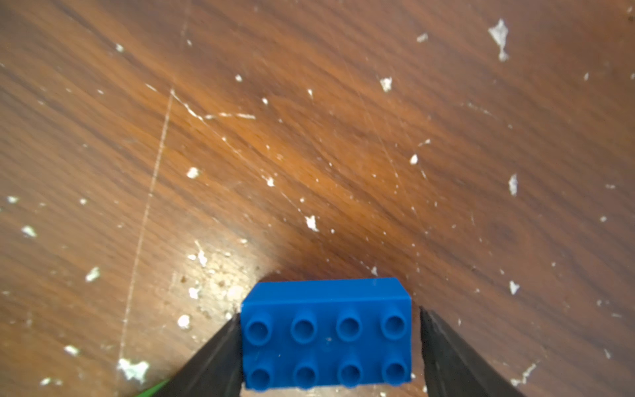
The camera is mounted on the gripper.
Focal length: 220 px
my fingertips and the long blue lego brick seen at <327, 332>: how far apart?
17 mm, roughly.
